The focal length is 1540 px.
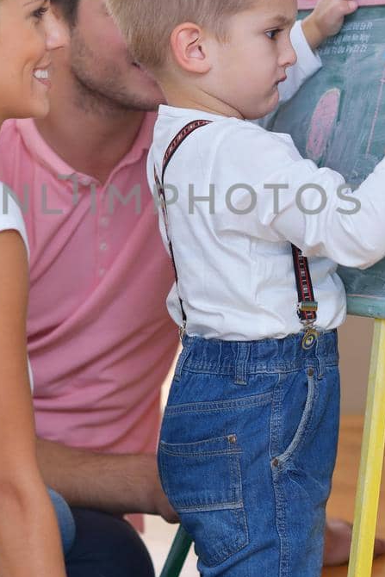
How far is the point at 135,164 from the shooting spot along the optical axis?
214cm

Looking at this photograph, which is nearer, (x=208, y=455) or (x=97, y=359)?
(x=208, y=455)

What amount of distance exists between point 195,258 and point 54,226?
42cm

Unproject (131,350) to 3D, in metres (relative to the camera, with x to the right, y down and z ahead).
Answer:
(-0.09, 0.09, 2.15)

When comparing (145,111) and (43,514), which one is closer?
(43,514)

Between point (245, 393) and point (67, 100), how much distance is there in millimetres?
588

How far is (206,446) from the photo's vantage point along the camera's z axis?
1736mm

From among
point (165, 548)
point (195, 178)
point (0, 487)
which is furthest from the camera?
point (165, 548)

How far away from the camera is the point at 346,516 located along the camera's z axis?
8.72 feet

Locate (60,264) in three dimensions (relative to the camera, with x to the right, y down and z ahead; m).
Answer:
(-0.18, -0.03, 2.12)

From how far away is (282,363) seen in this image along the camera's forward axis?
172 centimetres

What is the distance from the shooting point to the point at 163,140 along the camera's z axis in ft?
5.74

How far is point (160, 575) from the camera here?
2.09 metres

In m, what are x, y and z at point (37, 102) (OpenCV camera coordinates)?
(-0.16, -0.19, 1.57)

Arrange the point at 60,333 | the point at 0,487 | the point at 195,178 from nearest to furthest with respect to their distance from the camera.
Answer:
1. the point at 0,487
2. the point at 195,178
3. the point at 60,333

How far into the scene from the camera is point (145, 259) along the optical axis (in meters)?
2.13

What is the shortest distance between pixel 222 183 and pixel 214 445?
30 cm

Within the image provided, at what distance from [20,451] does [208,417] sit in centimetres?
37

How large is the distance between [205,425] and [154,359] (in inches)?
17.9

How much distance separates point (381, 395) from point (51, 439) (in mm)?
587

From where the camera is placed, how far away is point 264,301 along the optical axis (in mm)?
1708

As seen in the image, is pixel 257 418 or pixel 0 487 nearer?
pixel 0 487

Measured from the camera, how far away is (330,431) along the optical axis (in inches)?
70.0
